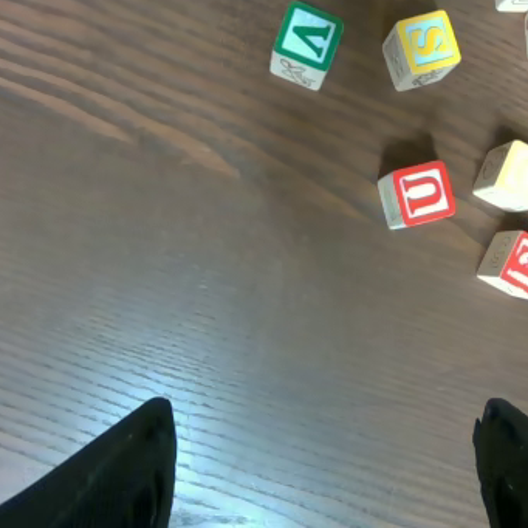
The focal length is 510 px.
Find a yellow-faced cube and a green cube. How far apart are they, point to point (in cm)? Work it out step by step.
Yellow-faced cube: pixel (516, 174), depth: about 27.5 cm
Green cube: pixel (307, 42), depth: about 25.9 cm
Difference across the image: about 13.1 cm
Depth difference = 27.5 - 25.9 = 1.6 cm
Distance = sqrt(difference across the image^2 + depth difference^2) = sqrt(13.1^2 + 1.6^2) = 13.2 cm
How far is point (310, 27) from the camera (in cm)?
25.9
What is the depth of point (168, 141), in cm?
27.8
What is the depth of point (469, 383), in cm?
30.1
